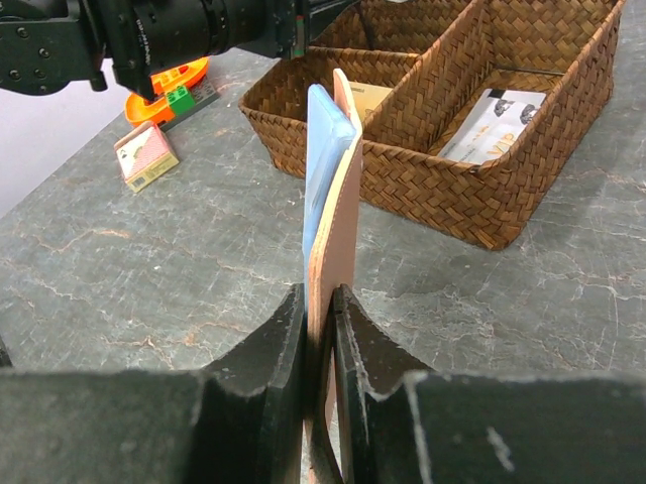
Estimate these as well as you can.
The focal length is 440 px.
As the crow flies, the small box at pixel (x=146, y=153) to pixel (x=446, y=72) is 14.6 in.
The salmon-pink card holder at pixel (x=344, y=202) lies at a distance from the white printed packet at pixel (x=496, y=115) of about 11.6 in.
From where the picture was taken, the small box at pixel (x=146, y=153) is about 21.4 in away.
Between the gold-tan credit card at pixel (x=366, y=96) and the brown woven divided basket at pixel (x=445, y=193), the nearer to the camera turns out to be the brown woven divided basket.
The white printed packet at pixel (x=496, y=115) is at a depth of 14.6 in.
Along the camera's viewing axis, the salmon-pink card holder at pixel (x=344, y=202) is 5.2 in out.
How much farther pixel (x=242, y=177) is than pixel (x=461, y=136) from the camera: 3.7 in.
The distance from the camera to pixel (x=446, y=72) is 14.1 in.
